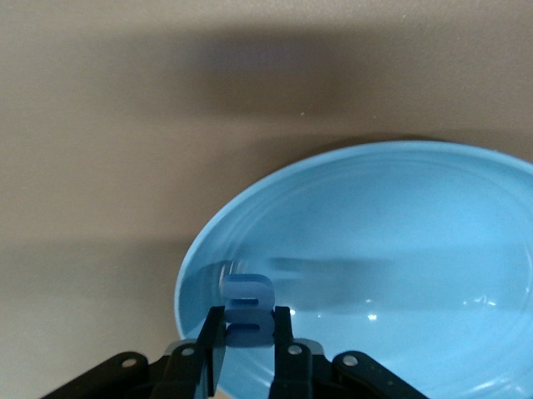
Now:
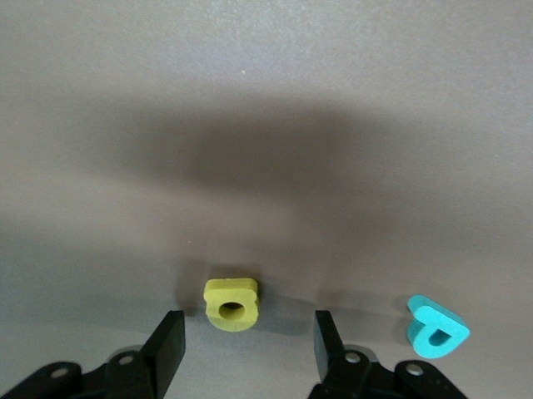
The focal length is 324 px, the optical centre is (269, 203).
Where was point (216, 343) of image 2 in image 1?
out of view
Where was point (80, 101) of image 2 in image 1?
out of view
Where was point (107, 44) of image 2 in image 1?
out of view
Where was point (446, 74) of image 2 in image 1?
out of view
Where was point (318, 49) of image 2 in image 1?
out of view
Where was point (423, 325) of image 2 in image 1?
out of view
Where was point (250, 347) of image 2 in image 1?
out of view
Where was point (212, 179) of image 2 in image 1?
out of view
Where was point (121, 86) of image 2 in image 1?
out of view
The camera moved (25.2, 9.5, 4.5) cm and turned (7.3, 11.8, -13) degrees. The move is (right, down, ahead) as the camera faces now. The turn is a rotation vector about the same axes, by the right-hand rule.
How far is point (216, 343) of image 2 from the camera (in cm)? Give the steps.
In image 1: out of view, so can't triangulate
Depth ~ 16.2 cm
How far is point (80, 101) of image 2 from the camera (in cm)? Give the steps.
In image 1: out of view, so can't triangulate
Depth ~ 11.8 cm
